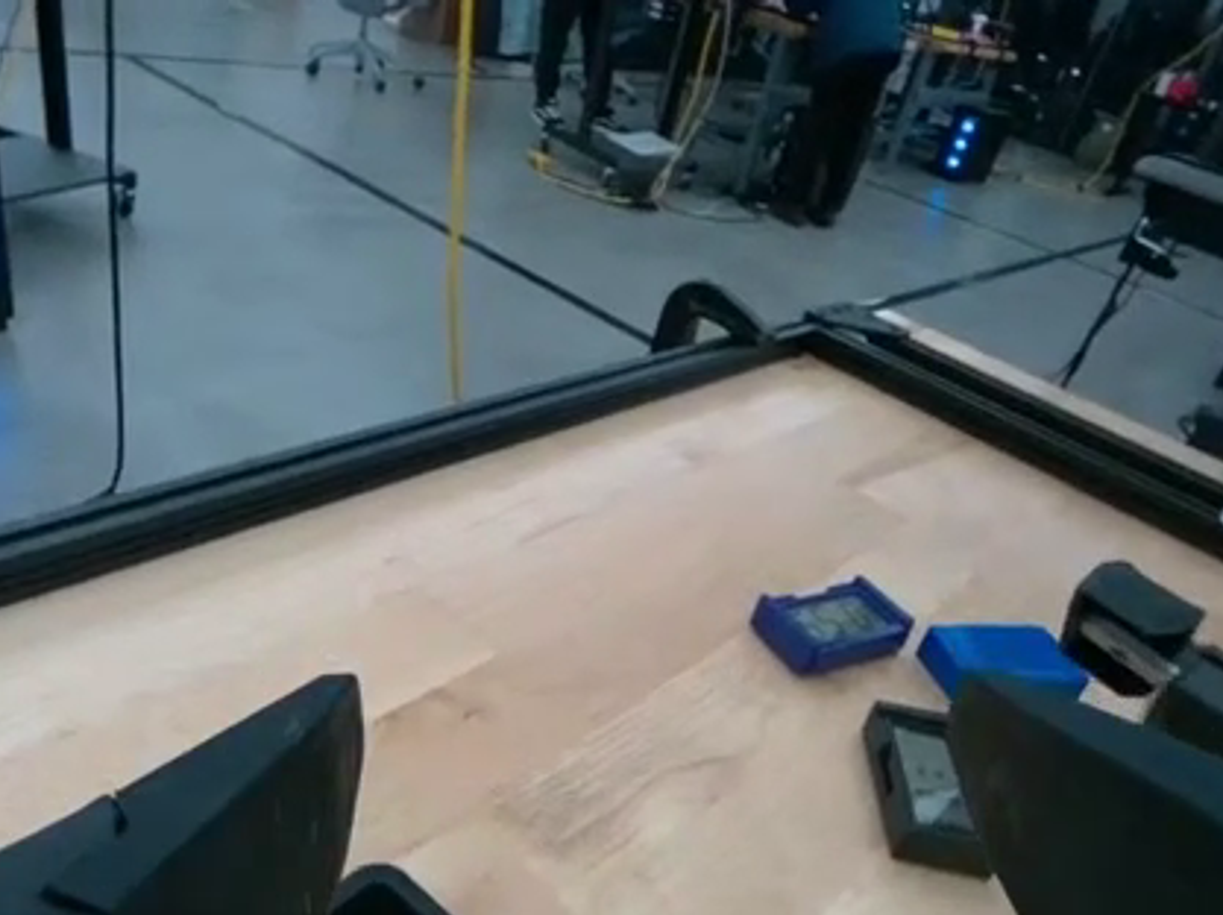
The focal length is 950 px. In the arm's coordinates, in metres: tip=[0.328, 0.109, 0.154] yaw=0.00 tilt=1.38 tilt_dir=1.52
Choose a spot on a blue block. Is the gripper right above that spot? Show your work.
Blue block: at (834, 629)
Spot straight below the gripper: below the image
Error right in the image ≈ 0.136 m
Error up in the image ≈ 0.233 m
Image right, in the arm's axes = (cos(yaw), sin(yaw)) = (cos(0.00), sin(0.00)) = (1.000, 0.000)
Image up, in the arm's axes = (-sin(yaw), cos(yaw)) = (0.000, 1.000)
Move = error right * image right + error up * image up = 0.136 * (1.000, 0.000) + 0.233 * (0.000, 1.000) = (0.136, 0.233) m
Goal = tip + move = (0.328, 0.109) + (0.136, 0.233) = (0.464, 0.342) m
Length of the move = sqrt(0.136^2 + 0.233^2) = 0.270 m
Lined up (within 0.02 m)? 0.270 >= 0.02, so no
